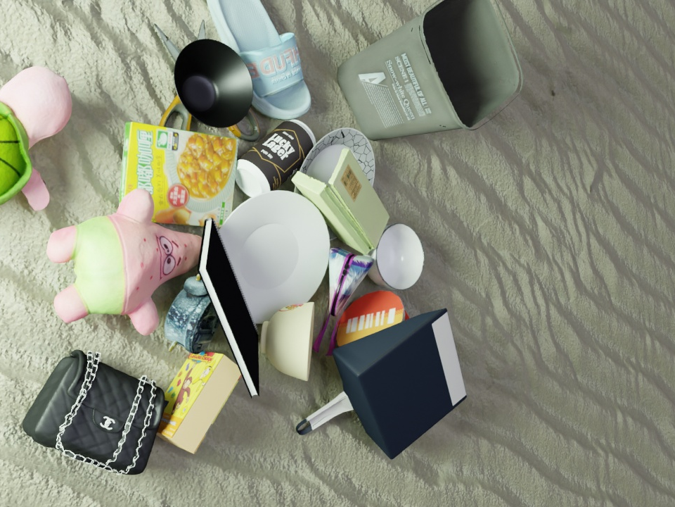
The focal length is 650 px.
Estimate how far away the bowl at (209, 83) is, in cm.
91.4
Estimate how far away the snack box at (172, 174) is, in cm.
90.8
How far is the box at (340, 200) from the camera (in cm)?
101.3
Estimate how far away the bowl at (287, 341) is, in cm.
97.4
